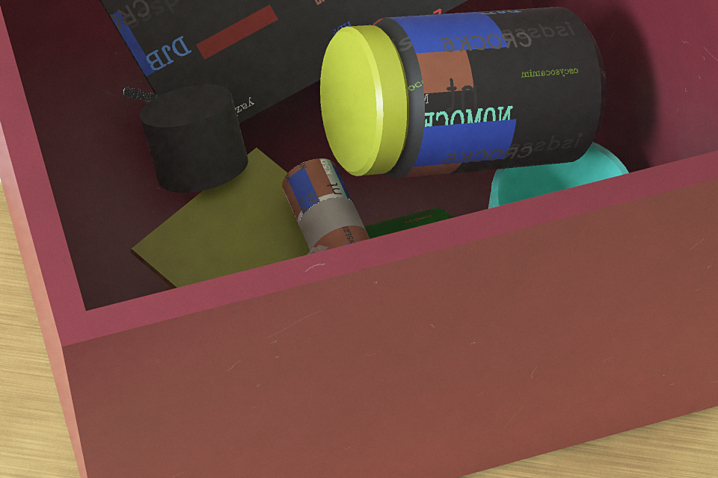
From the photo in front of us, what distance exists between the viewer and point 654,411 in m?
1.031

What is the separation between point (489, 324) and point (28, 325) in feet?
0.875

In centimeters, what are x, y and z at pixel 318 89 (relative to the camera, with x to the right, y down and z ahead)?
(-2.1, -7.6, 113.0)

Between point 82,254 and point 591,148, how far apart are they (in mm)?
251

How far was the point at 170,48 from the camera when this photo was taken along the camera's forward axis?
3.474 ft

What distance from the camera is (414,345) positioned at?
2.939ft

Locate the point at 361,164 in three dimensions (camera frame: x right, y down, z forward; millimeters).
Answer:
(1, -32, 953)

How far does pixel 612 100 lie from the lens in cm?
106.8

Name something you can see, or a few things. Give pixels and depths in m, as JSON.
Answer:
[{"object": "battery", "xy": [323, 205], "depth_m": 0.975}, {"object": "jar", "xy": [462, 92], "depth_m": 0.943}]

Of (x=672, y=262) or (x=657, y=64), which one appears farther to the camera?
(x=657, y=64)

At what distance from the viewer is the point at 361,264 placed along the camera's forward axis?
82.9 cm

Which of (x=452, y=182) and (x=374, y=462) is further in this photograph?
(x=452, y=182)

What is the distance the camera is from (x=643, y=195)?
0.848 metres

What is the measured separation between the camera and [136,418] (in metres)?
0.876

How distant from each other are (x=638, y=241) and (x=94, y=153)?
0.336 m

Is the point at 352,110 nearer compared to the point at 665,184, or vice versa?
the point at 665,184

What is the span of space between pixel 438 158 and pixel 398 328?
104 millimetres

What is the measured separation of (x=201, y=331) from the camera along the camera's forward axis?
2.727 feet
